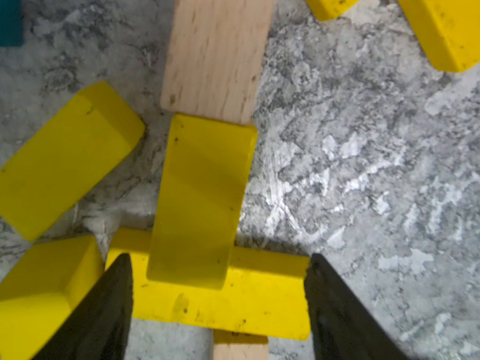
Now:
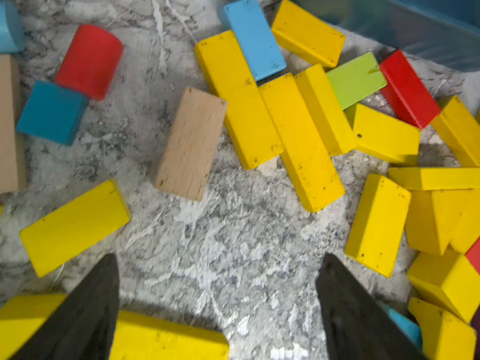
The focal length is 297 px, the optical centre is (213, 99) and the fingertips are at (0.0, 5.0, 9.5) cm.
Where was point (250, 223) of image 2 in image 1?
[337, 107]
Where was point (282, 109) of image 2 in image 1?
out of view
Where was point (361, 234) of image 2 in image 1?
out of view
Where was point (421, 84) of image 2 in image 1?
out of view
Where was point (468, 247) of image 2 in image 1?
out of view
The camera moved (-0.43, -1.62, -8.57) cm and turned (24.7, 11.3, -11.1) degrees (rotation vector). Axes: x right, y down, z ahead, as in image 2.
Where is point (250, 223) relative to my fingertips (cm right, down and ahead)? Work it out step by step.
In image 1: (337, 107)
Lens distortion: small, but non-square pixels can throw off triangulation
Depth ≈ 20.2 cm
Right of the camera ≈ 2.5 cm
Down from the camera ≈ 7.9 cm
Offset = (right, down, depth) - fingertips = (2.5, 7.9, 20.2) - (0.0, 5.0, 9.5) = (2.5, 2.9, 10.7) cm
Between the fingers? no
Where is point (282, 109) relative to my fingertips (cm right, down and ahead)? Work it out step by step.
In image 1: out of view, so can't triangulate
Depth ≈ 20.8 cm
Right of the camera = (x - centre x) · depth / focal length = (282 - 213) · 20.8 / 297 = 4.8 cm
Down from the camera = (y - centre y) · depth / focal length = (109 - 99) · 20.8 / 297 = 0.7 cm
Offset = (right, down, depth) - fingertips = (4.8, 0.7, 20.8) - (0.0, 5.0, 9.5) = (4.8, -4.3, 11.3) cm
Between the fingers? no
